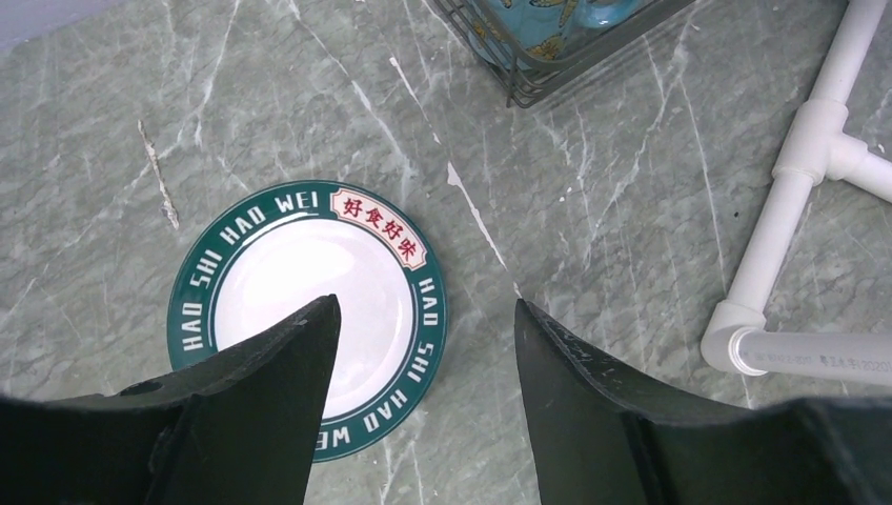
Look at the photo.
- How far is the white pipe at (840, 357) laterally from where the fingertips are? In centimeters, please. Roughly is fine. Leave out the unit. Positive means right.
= +21
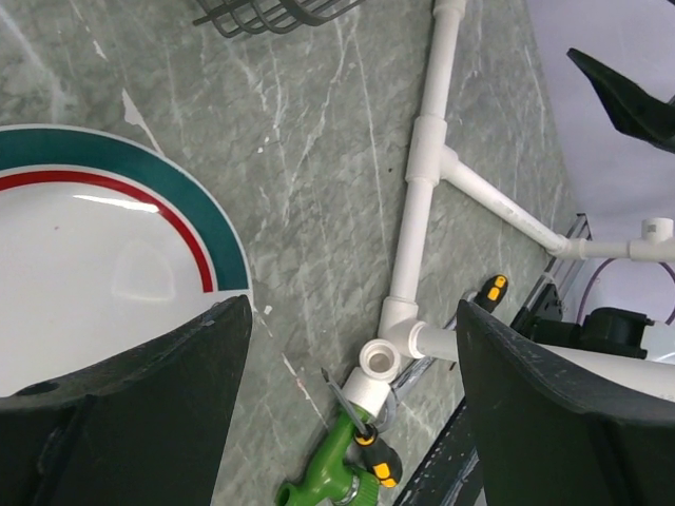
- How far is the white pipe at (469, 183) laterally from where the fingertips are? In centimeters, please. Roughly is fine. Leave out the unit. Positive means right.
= +11
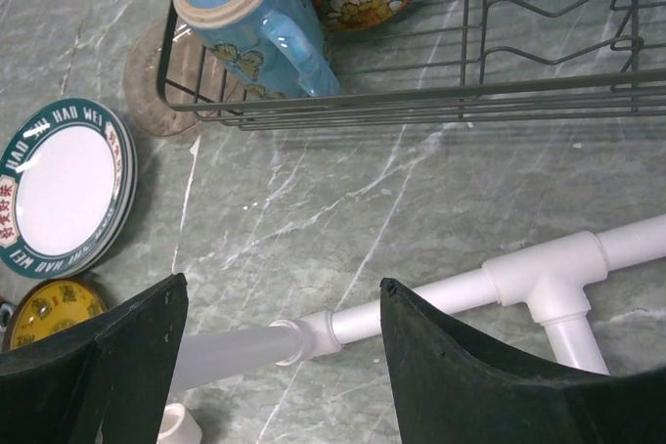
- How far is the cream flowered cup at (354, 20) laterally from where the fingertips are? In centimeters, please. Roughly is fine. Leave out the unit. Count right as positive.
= +5
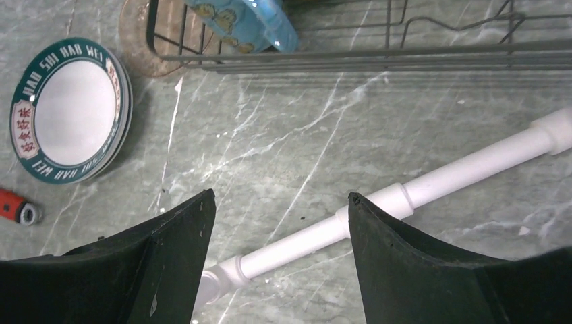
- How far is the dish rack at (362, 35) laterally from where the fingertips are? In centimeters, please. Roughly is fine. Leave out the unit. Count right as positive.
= +8
